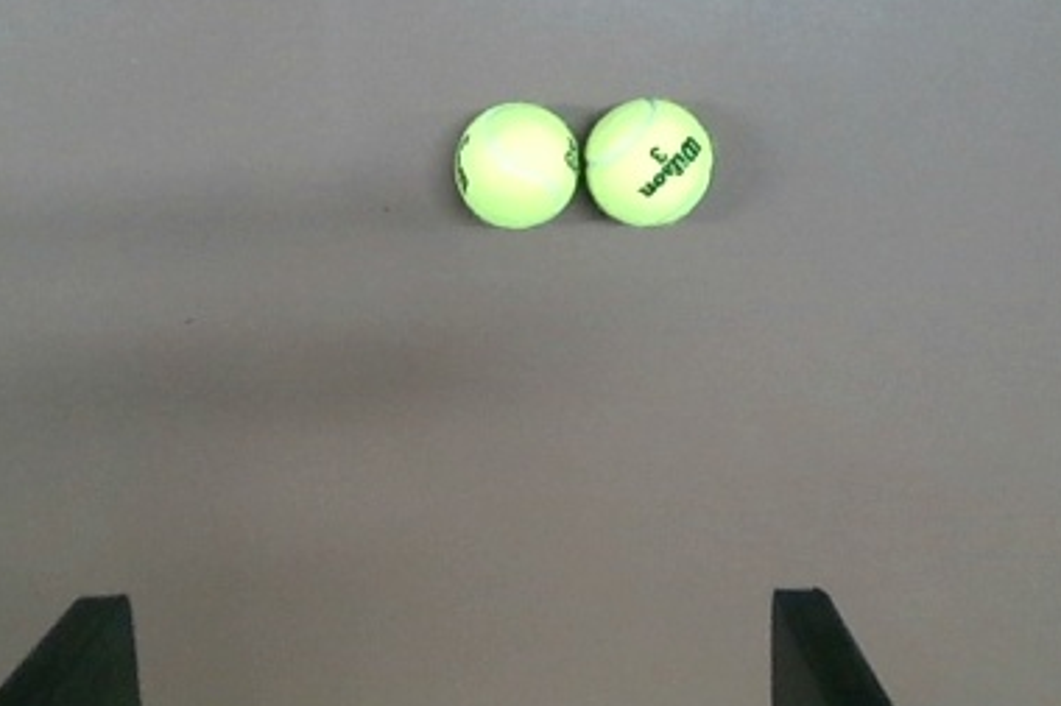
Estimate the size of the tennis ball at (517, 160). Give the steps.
Real span ≈ 6.5 cm
Opposite edges: (517, 104), (517, 227)
Span in pixels = 227 - 104 = 123 px
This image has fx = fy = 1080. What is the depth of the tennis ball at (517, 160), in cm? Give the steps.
Distance from the camera = focal length * real span / span in pixels = 1080 * 6.5 / 123 = 57.1 cm
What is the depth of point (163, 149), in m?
0.62
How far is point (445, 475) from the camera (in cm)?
65.5
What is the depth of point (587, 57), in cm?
61.1
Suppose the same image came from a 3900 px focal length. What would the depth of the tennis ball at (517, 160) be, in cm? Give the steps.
Distance from the camera = focal length * real span / span in pixels = 3900 * 6.5 / 123 = 206.1 cm
